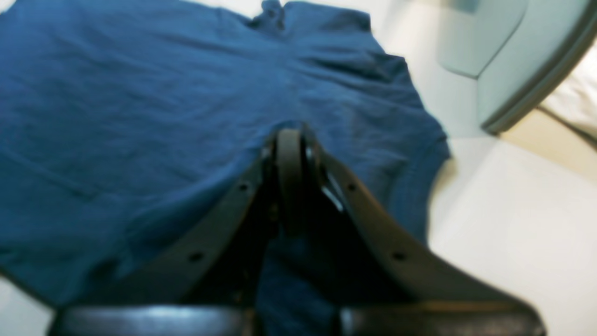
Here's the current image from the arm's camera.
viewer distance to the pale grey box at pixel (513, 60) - 28.2 cm
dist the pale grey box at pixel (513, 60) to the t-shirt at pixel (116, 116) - 42.9 cm
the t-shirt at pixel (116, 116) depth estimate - 25.6 cm
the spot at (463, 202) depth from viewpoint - 25.1 cm
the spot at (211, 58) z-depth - 32.3 cm
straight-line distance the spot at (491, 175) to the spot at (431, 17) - 31.5 cm
